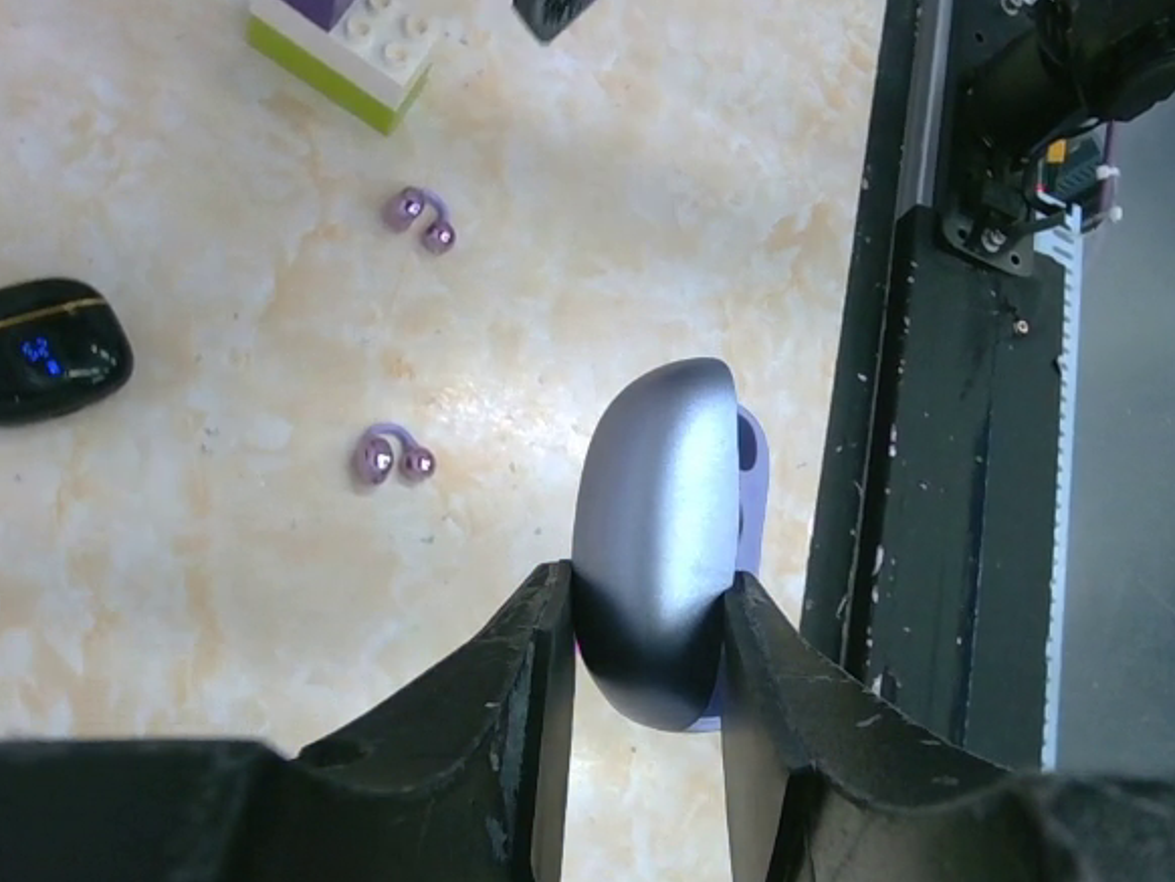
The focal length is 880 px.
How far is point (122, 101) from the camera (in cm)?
32.7
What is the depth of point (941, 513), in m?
0.458
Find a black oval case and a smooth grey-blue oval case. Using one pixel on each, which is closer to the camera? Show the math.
Black oval case: pixel (27, 342), depth ≈ 28.0 cm
Smooth grey-blue oval case: pixel (675, 467), depth ≈ 13.4 cm
Depths: 13.4 < 28.0
Closer: smooth grey-blue oval case
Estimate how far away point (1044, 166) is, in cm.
53.7
